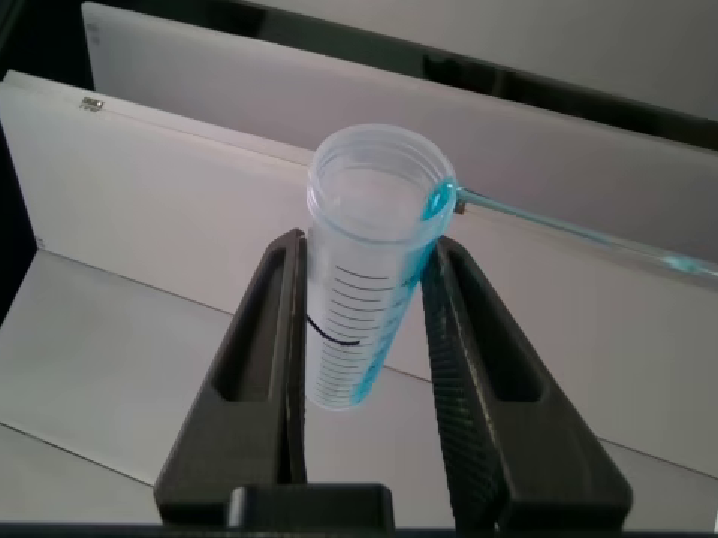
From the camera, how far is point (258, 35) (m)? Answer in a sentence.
The distance between the lens and point (258, 35) is 1.436 m.
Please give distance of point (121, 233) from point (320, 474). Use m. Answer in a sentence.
The estimated distance from point (320, 474) to point (121, 233) is 0.672 m.
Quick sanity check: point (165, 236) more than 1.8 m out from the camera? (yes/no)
No.
